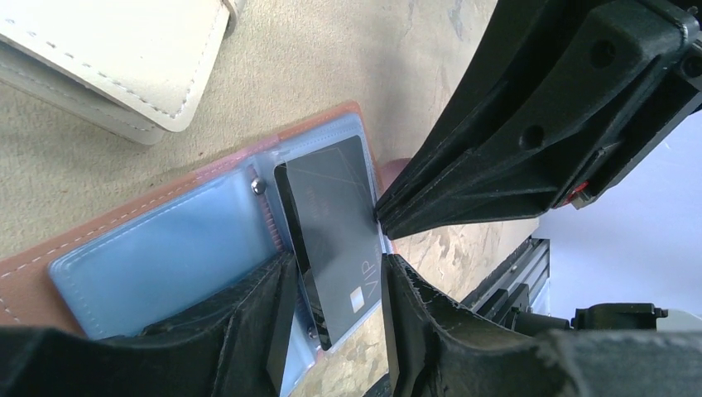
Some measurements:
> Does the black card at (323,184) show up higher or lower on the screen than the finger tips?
higher
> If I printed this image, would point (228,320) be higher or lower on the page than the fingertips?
lower
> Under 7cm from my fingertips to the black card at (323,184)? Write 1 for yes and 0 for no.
1
